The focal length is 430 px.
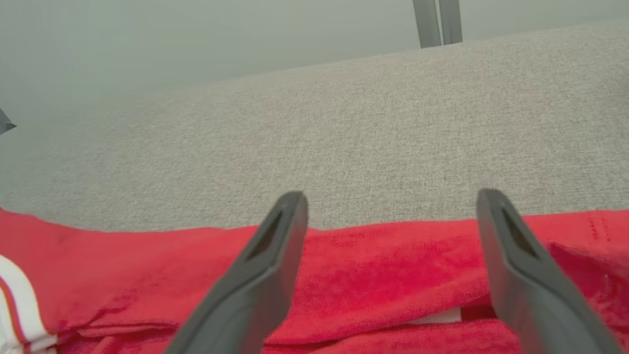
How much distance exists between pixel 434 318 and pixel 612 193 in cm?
12.3

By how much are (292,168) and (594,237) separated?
198mm

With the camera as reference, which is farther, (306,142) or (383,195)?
(306,142)

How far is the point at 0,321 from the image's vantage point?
0.251 meters

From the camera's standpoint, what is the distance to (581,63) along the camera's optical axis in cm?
30.8

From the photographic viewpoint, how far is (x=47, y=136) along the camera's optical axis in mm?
536

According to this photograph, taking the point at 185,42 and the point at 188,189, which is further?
the point at 185,42

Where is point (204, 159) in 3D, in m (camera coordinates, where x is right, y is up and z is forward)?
(-0.088, 0.014, 0.361)

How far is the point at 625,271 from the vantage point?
12.6 cm

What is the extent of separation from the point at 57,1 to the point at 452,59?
77.5 centimetres

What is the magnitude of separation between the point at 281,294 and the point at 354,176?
7.79 inches

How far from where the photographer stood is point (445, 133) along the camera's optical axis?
0.284 m

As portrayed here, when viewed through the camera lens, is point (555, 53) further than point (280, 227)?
Yes

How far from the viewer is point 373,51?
2.441ft

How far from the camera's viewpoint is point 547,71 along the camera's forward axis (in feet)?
1.027

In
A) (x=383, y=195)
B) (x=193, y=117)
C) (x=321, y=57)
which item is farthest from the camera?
(x=321, y=57)

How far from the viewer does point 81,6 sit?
826mm

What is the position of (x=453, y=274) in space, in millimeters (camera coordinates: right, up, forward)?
(58, -41, 173)

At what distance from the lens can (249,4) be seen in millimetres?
744

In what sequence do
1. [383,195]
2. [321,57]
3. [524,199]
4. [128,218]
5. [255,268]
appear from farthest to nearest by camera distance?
1. [321,57]
2. [128,218]
3. [383,195]
4. [524,199]
5. [255,268]

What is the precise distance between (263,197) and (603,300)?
0.689 ft

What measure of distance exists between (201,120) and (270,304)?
1.200 ft

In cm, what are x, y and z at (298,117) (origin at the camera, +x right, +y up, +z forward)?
(-1.3, 5.0, 36.8)
